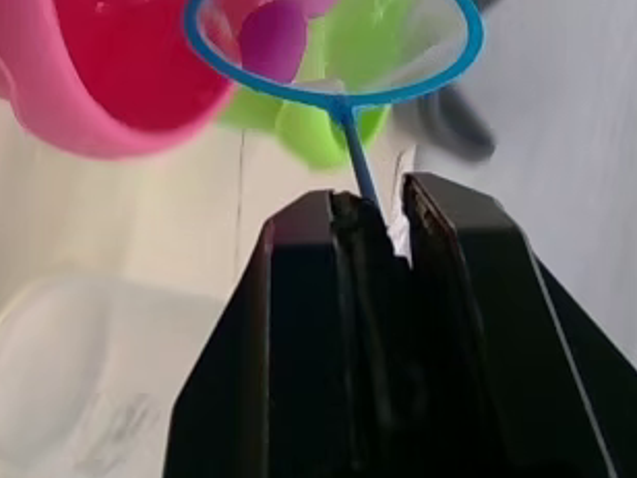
| the pink fish at (274, 34) depth (from camera) | 18.5 centimeters |
| line length the pink fish at (274, 34) to pixel (3, 447) | 21.9 centimeters |
| closest between pixel (340, 3) and pixel (284, 218) | pixel (284, 218) |
| farther from camera (pixel (274, 255) vs pixel (193, 112)) | pixel (193, 112) |
| pixel (56, 239) observed depth | 32.6 centimeters |
| depth to pixel (152, 195) | 37.7 centimeters |
